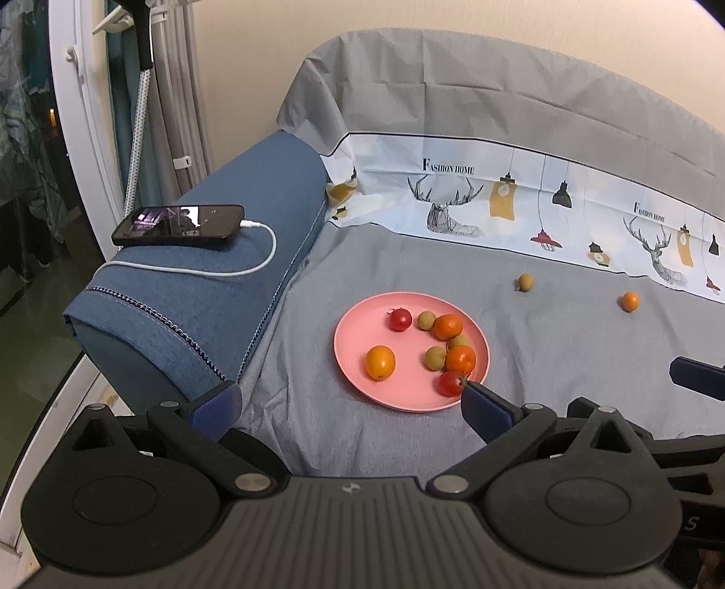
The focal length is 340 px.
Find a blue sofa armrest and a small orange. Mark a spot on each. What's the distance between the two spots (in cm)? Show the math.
Blue sofa armrest: pixel (162, 336), depth ≈ 25.4 cm
Small orange: pixel (449, 325), depth ≈ 42.6 cm
Difference in the image plane ≈ 28.7 cm
Depth difference = 42.6 - 25.4 = 17.2 cm
Distance = √(difference in the image plane² + depth difference²) = √(28.7² + 17.2²) = 33.5 cm
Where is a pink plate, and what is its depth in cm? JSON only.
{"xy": [408, 389], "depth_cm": 38.1}
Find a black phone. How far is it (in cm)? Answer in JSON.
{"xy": [200, 225], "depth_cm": 34.3}
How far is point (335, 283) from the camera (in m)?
0.520
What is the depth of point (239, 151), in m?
0.980
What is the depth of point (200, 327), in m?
0.288
